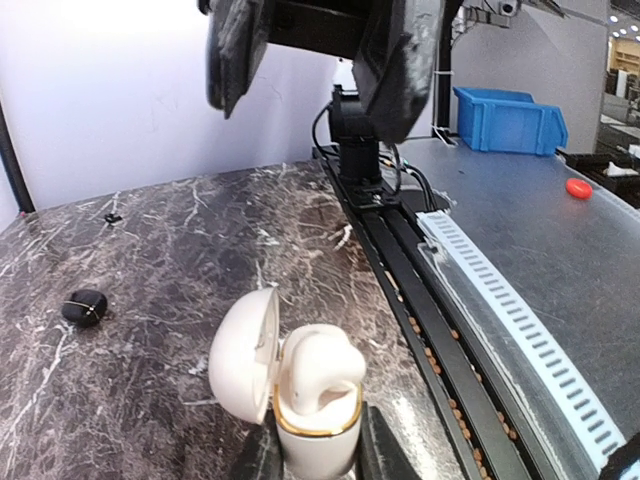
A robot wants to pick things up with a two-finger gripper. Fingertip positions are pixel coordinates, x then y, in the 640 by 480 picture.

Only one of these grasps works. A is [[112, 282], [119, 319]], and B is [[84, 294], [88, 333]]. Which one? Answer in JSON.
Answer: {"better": "B", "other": "slips"}

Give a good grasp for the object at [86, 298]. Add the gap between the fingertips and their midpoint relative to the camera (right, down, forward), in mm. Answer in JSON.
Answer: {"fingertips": [[73, 340], [97, 288]], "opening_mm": 83, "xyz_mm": [-242, 76, 308]}

